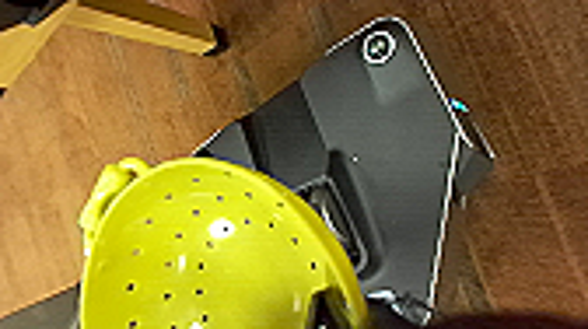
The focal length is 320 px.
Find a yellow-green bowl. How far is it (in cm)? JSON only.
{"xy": [211, 253], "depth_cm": 15.7}
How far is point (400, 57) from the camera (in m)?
0.533
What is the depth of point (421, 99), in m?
0.516
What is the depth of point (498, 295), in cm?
75.4
